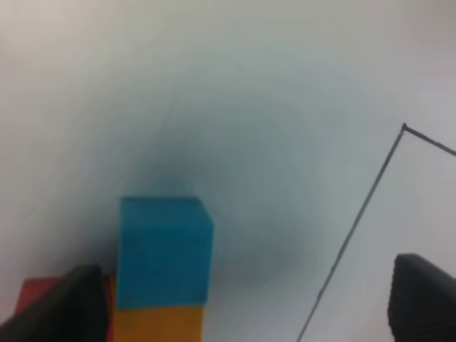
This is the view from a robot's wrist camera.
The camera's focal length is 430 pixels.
the red cube near <31, 292> lateral position vs fingertips (cm): left by 8.8
left/right shift for the blue cube near <163, 250> (cm): left by 2.7
the red cube near <31, 292> along-axis offset from the jaw tips (cm): 6.1
